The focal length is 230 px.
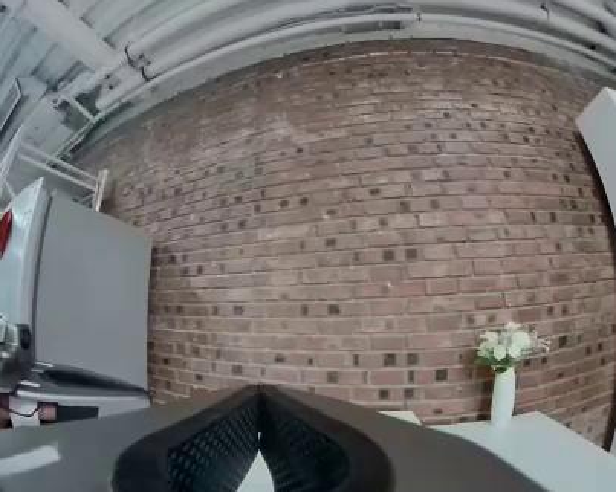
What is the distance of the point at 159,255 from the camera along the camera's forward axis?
0.938 meters

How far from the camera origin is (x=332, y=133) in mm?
936

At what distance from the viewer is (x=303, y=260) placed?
0.824 meters

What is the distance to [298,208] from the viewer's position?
34.51 inches

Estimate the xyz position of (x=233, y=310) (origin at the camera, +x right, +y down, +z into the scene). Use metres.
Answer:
(-0.282, 0.245, 0.817)

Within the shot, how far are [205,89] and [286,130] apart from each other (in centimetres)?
68.3

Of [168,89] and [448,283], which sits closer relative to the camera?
[448,283]

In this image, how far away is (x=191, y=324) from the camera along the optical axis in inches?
32.62

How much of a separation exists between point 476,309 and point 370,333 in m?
0.371

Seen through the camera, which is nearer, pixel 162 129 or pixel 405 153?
pixel 405 153

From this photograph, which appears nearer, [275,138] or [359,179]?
[359,179]

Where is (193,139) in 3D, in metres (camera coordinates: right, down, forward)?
(-0.573, -0.573, 1.076)

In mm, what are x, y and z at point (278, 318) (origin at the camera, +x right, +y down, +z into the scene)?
(-99, 257, 785)

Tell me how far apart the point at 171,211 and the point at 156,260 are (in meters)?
0.248

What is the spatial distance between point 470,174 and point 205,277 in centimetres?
110.5

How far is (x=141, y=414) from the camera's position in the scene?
0.174ft

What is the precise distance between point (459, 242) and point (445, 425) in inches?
24.26

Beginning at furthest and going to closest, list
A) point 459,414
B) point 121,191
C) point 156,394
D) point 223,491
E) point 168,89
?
point 168,89, point 121,191, point 156,394, point 459,414, point 223,491

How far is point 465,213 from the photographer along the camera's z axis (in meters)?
0.777

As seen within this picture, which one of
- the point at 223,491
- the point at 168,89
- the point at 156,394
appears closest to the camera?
the point at 223,491

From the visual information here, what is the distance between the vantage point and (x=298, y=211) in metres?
0.875

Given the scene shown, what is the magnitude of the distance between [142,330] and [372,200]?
3.440 feet

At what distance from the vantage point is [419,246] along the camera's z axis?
774 millimetres
